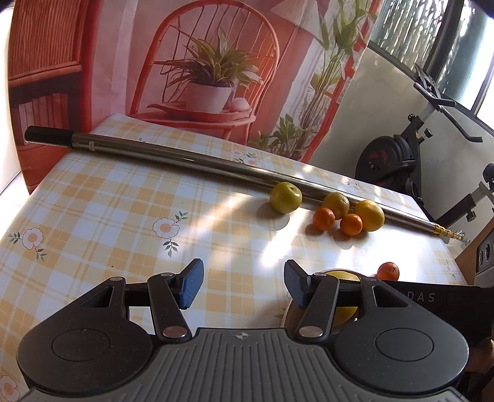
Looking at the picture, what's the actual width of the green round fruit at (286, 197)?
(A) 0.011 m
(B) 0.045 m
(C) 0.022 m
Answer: B
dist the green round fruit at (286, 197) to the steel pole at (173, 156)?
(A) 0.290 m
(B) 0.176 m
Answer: B
